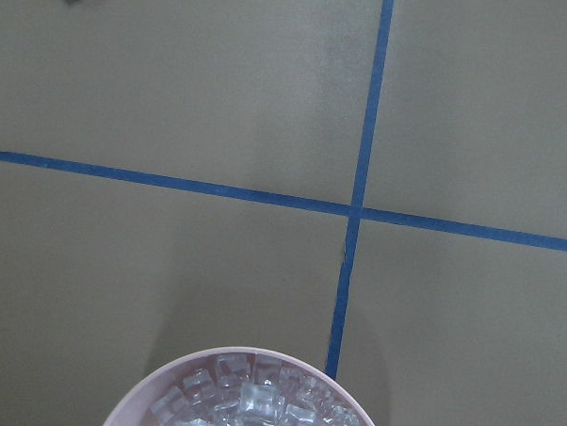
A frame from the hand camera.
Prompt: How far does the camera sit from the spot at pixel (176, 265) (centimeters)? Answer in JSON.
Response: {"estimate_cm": 38.5}

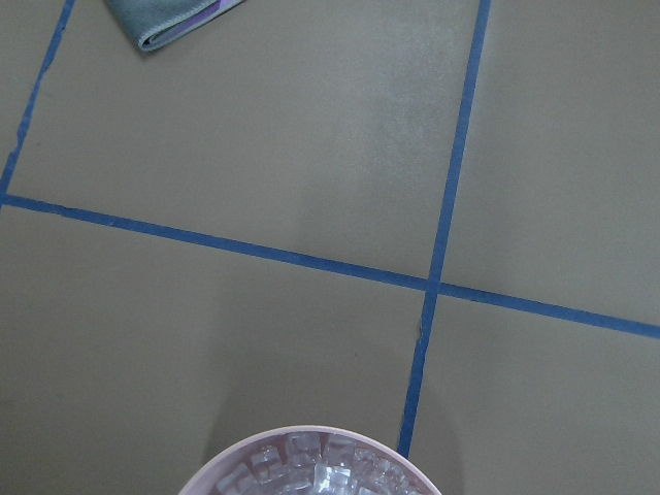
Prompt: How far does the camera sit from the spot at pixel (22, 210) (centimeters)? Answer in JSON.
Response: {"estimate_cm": 43.6}

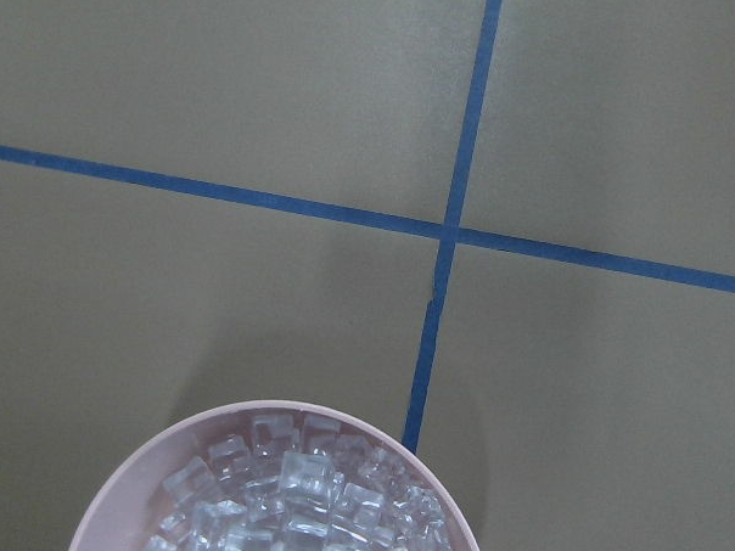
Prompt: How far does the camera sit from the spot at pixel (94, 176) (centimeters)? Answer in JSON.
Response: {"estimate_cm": 38.6}

